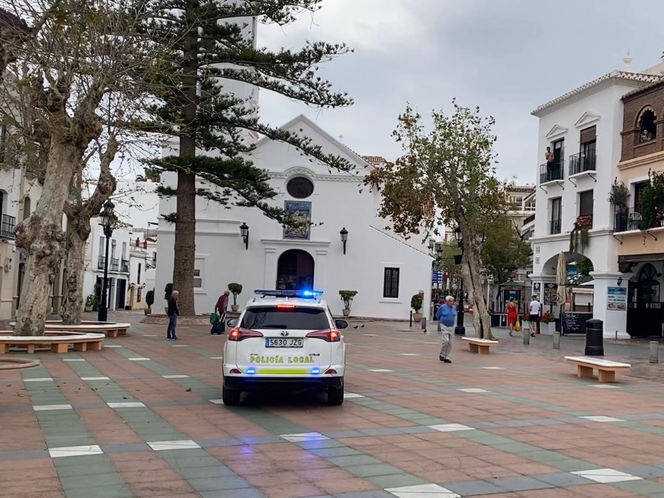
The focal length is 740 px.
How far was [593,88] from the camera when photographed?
32.8 m

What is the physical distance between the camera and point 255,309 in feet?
34.3

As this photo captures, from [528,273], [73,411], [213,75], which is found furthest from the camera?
[528,273]

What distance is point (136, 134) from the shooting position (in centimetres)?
1976

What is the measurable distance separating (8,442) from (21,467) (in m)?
1.16

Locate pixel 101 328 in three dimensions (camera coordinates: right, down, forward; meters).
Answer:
(-7.08, 2.43, 22.70)

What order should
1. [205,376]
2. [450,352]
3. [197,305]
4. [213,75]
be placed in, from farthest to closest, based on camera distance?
[197,305], [213,75], [450,352], [205,376]

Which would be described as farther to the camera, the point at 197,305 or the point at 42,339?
the point at 197,305

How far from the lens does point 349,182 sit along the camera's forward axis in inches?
1629

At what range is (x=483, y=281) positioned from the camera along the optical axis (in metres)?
68.9

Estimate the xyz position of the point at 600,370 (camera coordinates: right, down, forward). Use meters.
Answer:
(5.49, 2.49, 15.00)

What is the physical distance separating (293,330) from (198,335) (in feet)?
49.8

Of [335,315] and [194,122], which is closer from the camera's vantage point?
[194,122]

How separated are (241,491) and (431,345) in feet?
61.3

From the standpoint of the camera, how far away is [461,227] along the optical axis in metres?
26.3

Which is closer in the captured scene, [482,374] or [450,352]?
[482,374]

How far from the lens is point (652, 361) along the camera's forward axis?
19711 millimetres

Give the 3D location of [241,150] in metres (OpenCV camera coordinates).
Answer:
(-3.69, -4.02, 30.13)

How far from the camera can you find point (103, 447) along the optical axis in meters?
7.61

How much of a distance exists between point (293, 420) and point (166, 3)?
21.2 m

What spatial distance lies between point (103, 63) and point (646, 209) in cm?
2274

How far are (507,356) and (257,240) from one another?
22.2 m

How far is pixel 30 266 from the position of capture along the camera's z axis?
17.2m
